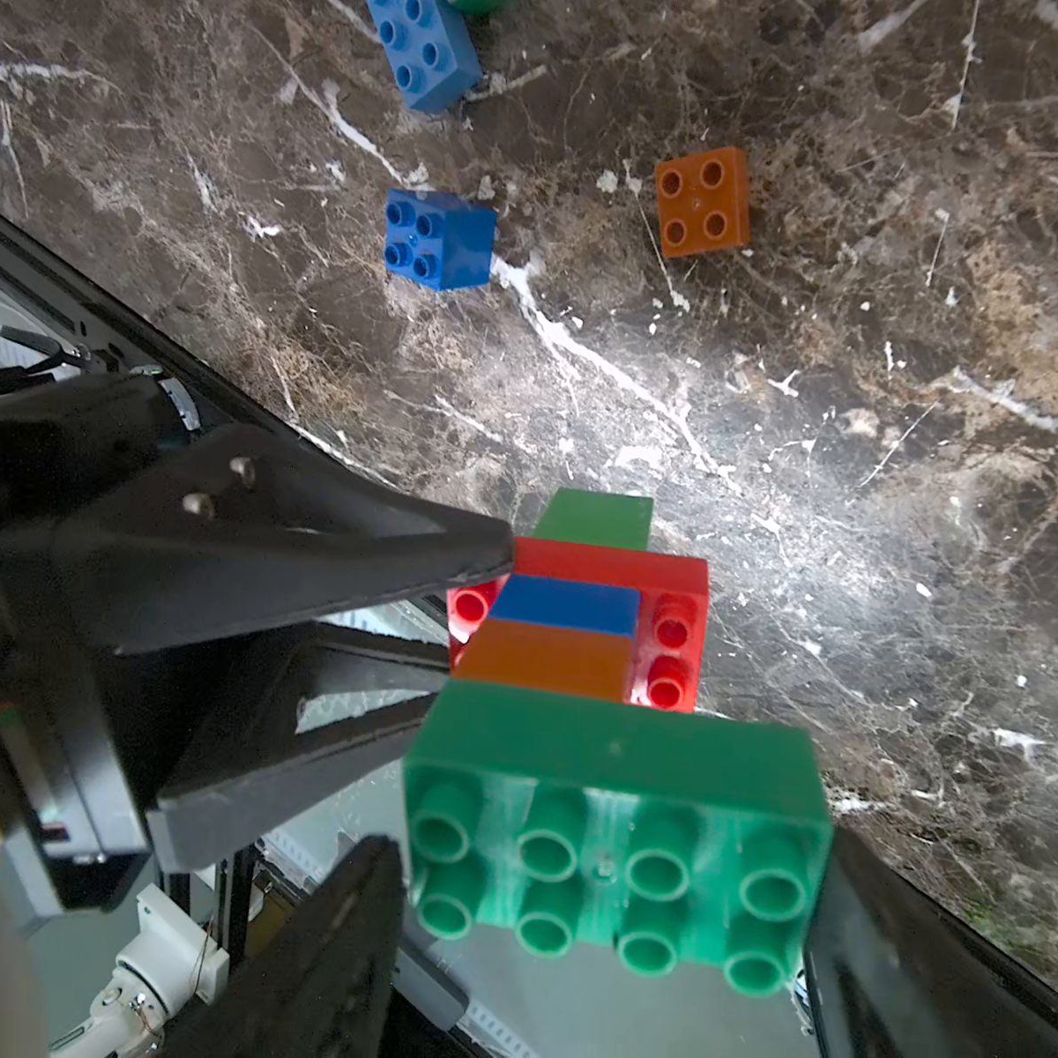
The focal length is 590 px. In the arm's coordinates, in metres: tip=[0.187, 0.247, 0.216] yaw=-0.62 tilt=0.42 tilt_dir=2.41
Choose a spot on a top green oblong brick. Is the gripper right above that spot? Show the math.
Top green oblong brick: at (613, 806)
Spot straight below the gripper: (611, 864)
Gap right in the picture ≈ 0.002 m
Gap up in the picture ≈ 0.016 m
Picture right, in the arm's axes = (cos(yaw), sin(yaw)) = (cos(-0.62), sin(-0.62)) = (0.814, -0.581)
Picture up, in the arm's axes = (-sin(yaw), cos(yaw)) = (0.581, 0.814)
Move = gap right * picture right + gap up * picture up = 0.002 * (0.814, -0.581) + 0.016 * (0.581, 0.814) = (0.011, 0.012) m
Goal = tip + move = (0.187, 0.247) + (0.011, 0.012) = (0.198, 0.259) m
Length of the move = sqrt(0.011^2 + 0.012^2) = 0.016 m
Lined up (within 0.02 m)? 0.016 < 0.02, so yes
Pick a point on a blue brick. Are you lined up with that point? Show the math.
Blue brick: at (437, 241)
Spot straight below the gripper: (611, 864)
Gap right in the picture ≈ -0.158 m
Gap up in the picture ≈ 0.086 m
Picture right, in the arm's axes = (cos(yaw), sin(yaw)) = (cos(-0.62), sin(-0.62)) = (0.814, -0.581)
Picture up, in the arm's axes = (-sin(yaw), cos(yaw)) = (0.581, 0.814)
Move = gap right * picture right + gap up * picture up = -0.158 * (0.814, -0.581) + 0.086 * (0.581, 0.814) = (-0.079, 0.162) m
Goal = tip + move = (0.187, 0.247) + (-0.079, 0.162) = (0.108, 0.409) m
Length of the move = sqrt((-0.079)^2 + 0.162^2) = 0.180 m
Lined up (within 0.02 m)? 0.180 >= 0.02, so no
